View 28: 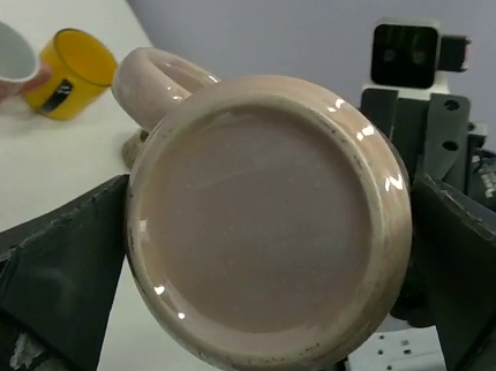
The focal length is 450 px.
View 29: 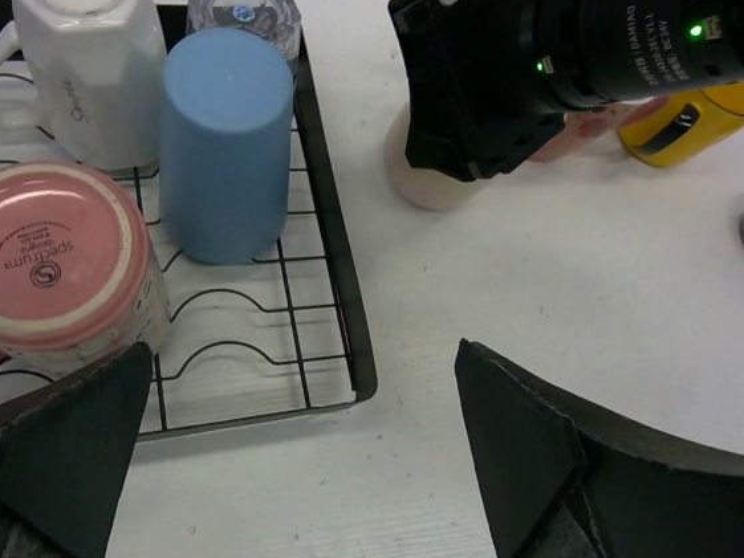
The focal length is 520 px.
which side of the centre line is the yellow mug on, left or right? right
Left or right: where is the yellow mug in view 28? left
